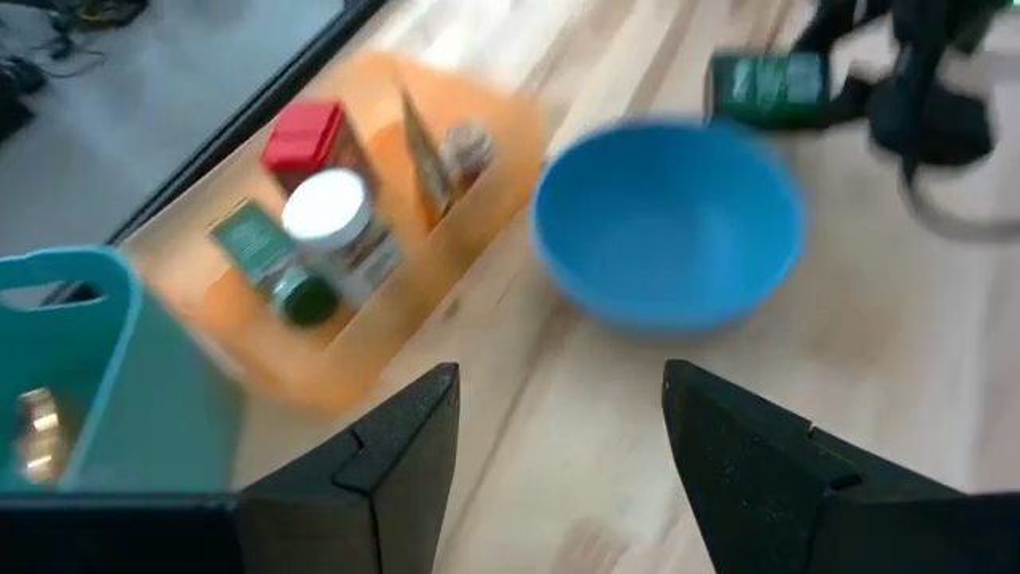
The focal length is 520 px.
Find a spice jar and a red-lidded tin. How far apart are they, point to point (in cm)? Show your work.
Spice jar: pixel (348, 246), depth ≈ 27.7 cm
Red-lidded tin: pixel (313, 144), depth ≈ 34.3 cm
Difference across the image ≈ 8.7 cm
Depth difference = 34.3 − 27.7 = 6.6 cm
Total distance = √(difference across the image² + depth difference²) = √(8.7² + 6.6²) = 10.9 cm
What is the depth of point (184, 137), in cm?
192.6
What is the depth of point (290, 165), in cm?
34.0
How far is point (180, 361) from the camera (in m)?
0.271
